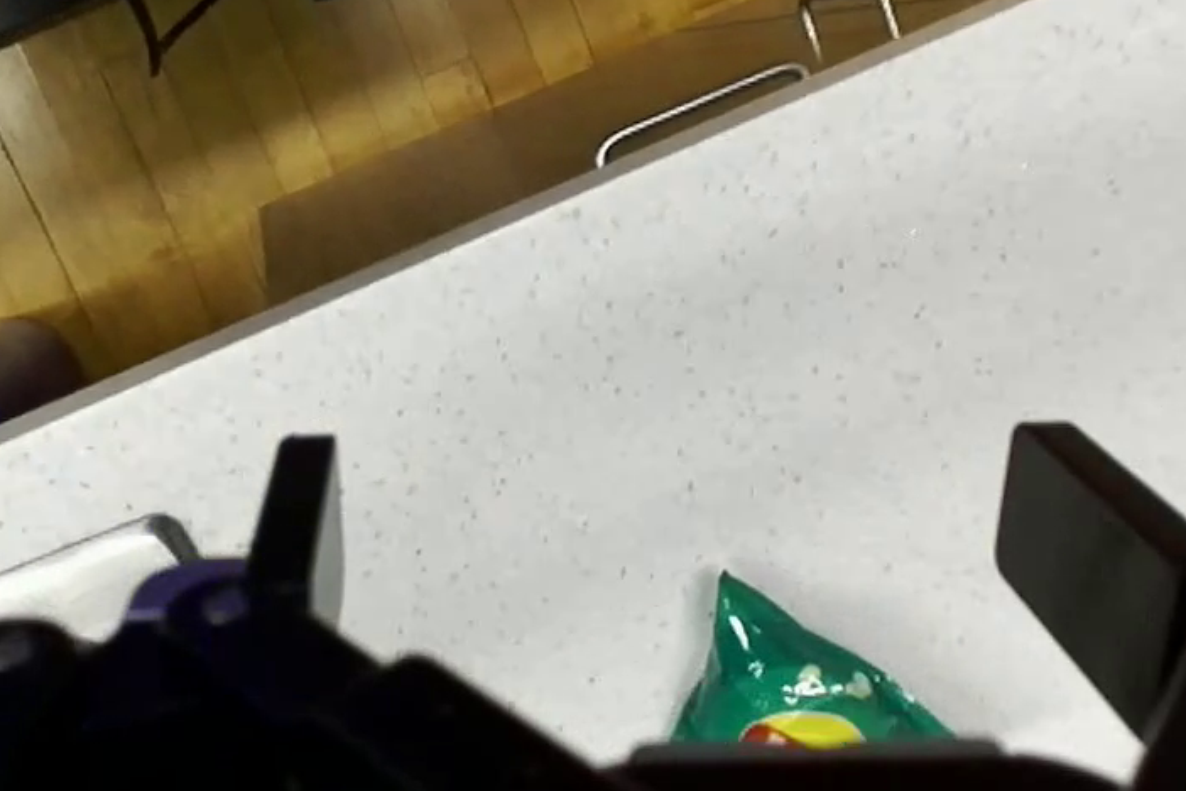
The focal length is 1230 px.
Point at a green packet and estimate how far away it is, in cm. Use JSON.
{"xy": [791, 690], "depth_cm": 41.5}
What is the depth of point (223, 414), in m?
0.419
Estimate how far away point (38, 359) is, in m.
1.104
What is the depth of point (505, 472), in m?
0.438
